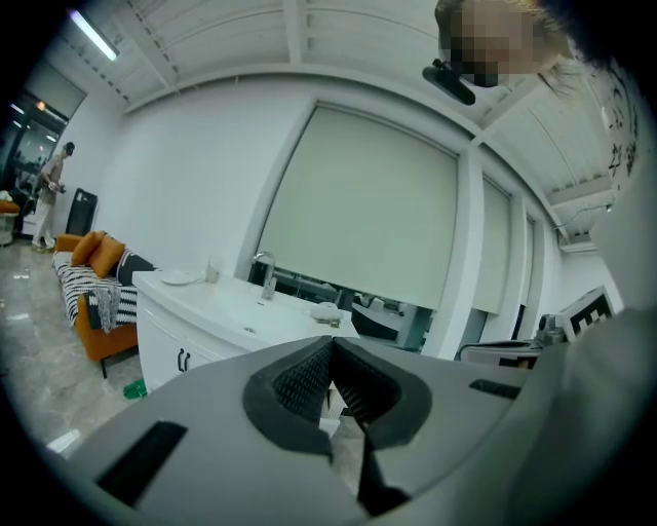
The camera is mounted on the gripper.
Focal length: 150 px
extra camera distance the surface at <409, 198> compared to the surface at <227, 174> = 10 inches
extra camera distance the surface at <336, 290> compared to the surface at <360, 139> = 21 inches
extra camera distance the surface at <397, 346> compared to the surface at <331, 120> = 12 inches
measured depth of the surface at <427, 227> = 45 inches
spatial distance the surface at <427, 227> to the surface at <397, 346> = 48 inches
